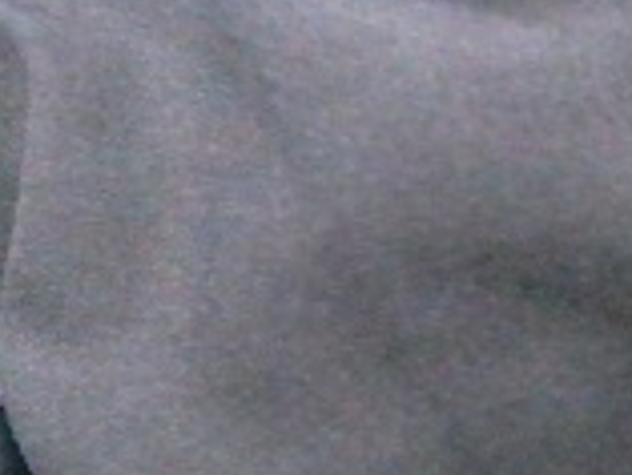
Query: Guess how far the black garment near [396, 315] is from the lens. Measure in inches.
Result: 3.3in
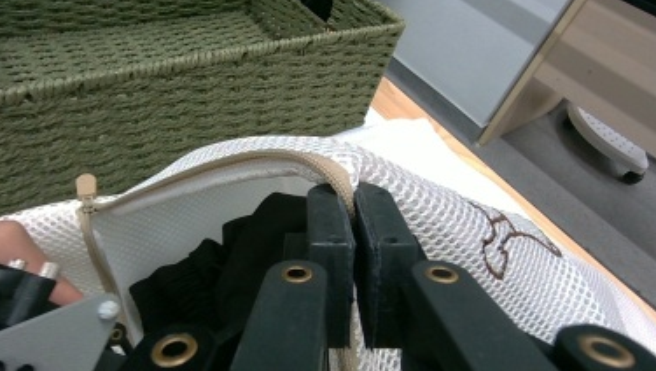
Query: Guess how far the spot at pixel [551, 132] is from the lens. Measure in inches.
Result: 65.1in
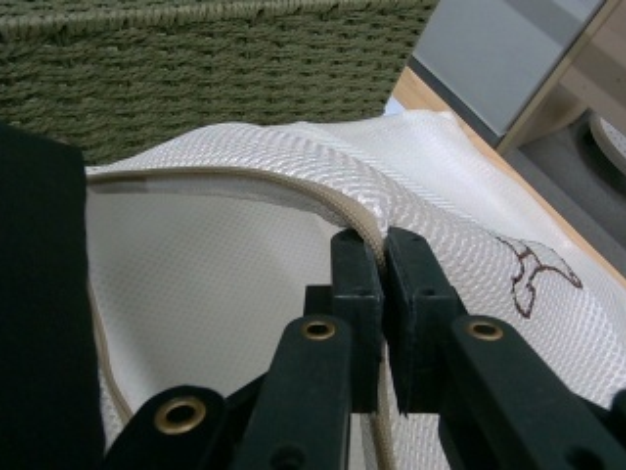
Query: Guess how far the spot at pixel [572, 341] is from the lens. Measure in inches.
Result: 7.9in
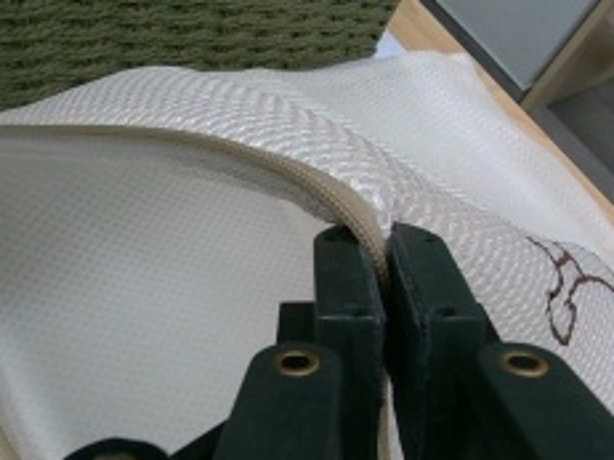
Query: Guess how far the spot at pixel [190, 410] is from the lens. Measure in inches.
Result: 9.1in
